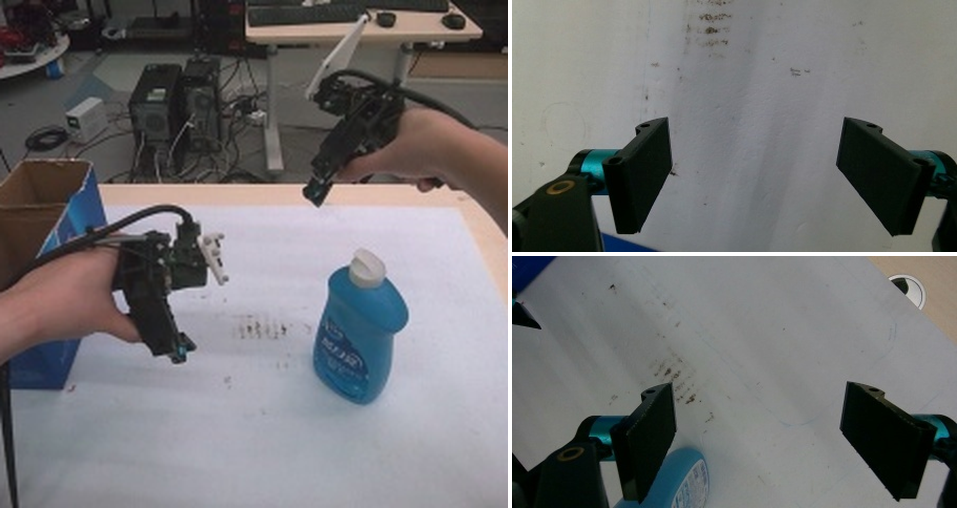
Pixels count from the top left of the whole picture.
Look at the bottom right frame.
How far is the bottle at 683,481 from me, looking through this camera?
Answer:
approx. 0.207 m
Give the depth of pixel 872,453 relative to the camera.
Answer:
approx. 0.083 m
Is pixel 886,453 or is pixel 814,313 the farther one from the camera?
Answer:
pixel 814,313
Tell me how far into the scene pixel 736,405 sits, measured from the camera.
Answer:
approx. 0.280 m
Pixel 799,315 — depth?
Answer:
approx. 0.272 m
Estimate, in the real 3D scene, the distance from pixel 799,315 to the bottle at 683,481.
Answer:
approx. 0.221 m
